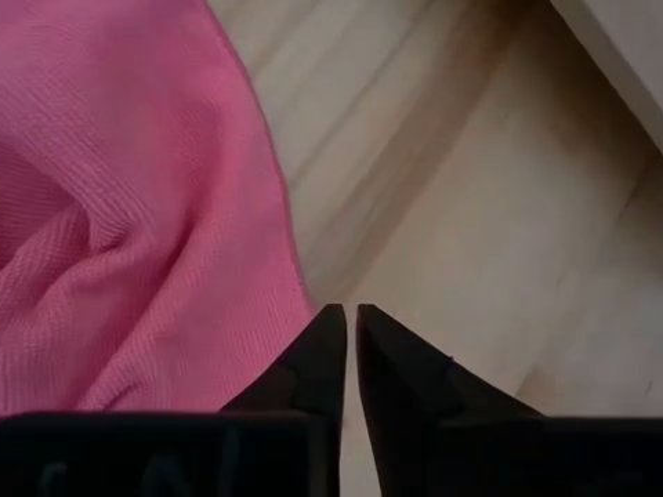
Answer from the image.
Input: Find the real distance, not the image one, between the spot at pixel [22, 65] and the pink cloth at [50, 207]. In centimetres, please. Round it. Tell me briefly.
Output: Roughly 4 cm in a straight line.
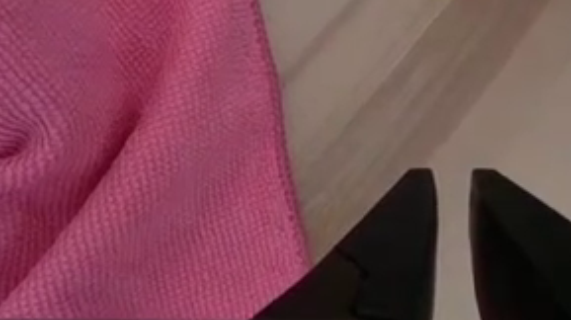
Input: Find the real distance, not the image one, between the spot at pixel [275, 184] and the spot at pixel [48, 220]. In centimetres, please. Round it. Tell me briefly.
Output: Roughly 6 cm in a straight line.
